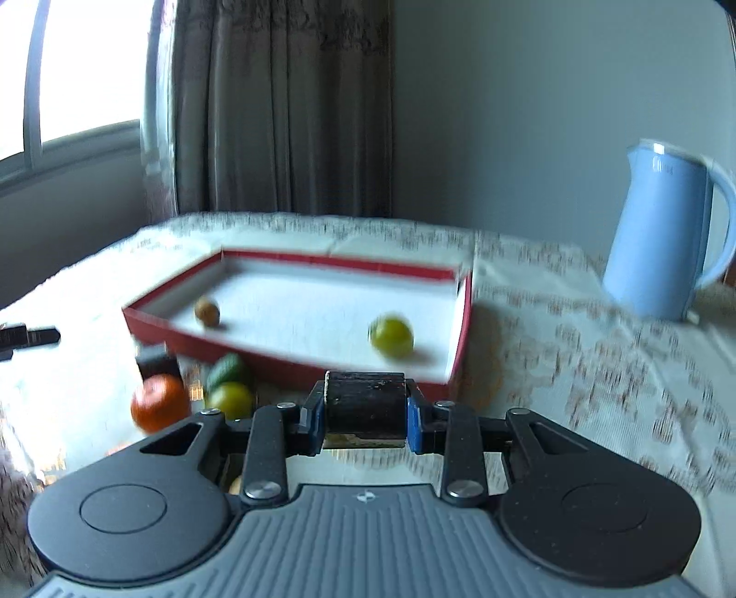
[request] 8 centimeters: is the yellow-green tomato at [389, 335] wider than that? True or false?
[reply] False
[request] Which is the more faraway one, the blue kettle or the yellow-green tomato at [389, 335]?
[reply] The blue kettle
